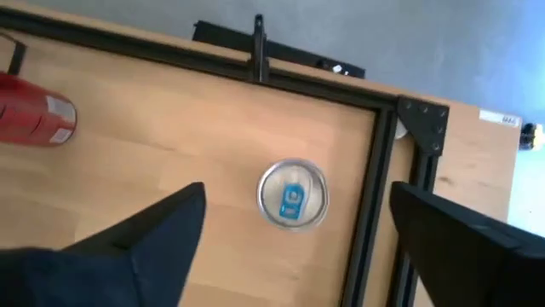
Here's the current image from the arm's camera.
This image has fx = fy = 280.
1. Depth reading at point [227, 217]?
12.7 inches
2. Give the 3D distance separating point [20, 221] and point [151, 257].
14.3 inches
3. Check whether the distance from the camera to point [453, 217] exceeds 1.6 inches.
yes
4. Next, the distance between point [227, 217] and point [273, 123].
4.9 inches
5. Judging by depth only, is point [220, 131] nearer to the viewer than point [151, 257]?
no
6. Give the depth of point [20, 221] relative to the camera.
12.4 inches
